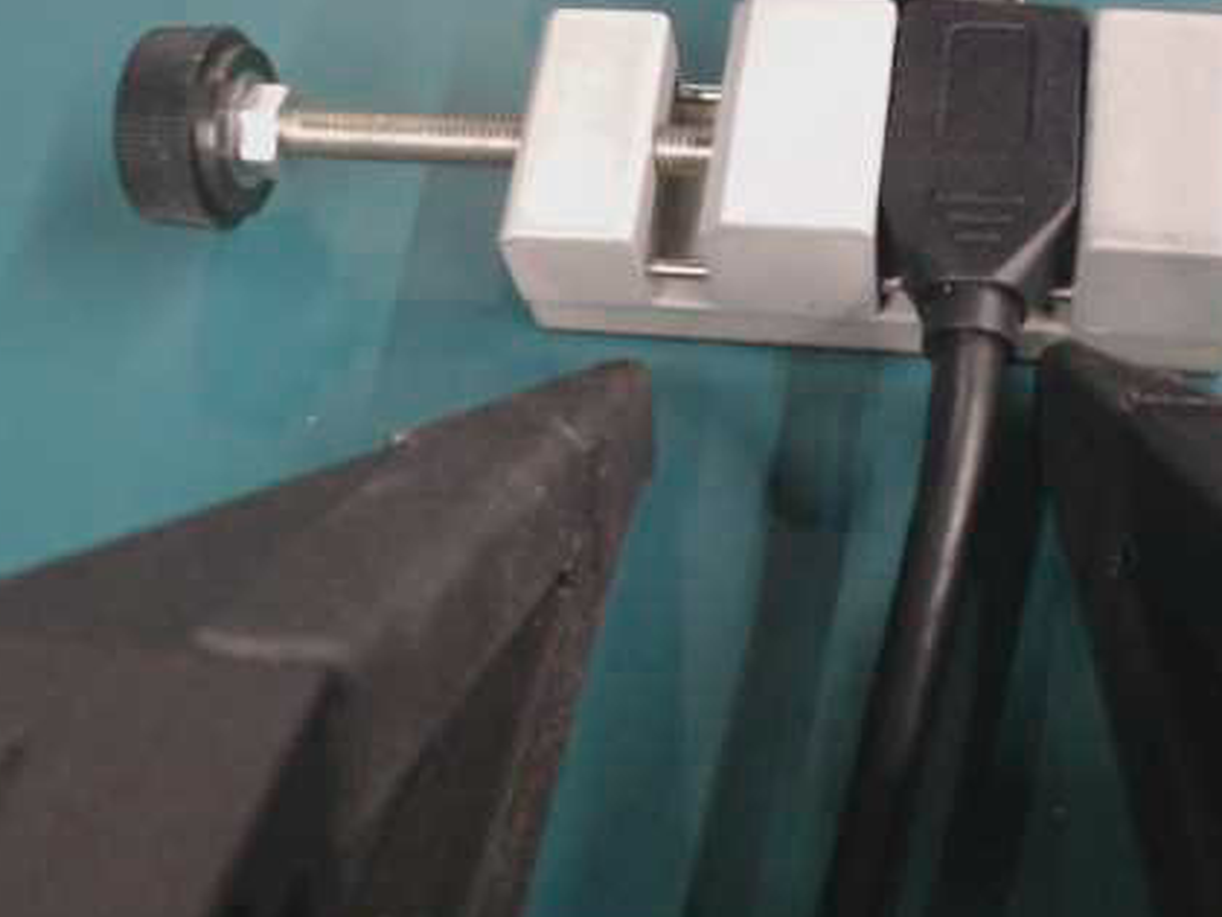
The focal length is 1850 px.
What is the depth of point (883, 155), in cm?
14.4
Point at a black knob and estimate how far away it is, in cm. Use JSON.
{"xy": [187, 74], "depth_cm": 15.4}
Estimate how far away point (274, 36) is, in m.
0.186
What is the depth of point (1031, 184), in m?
0.141
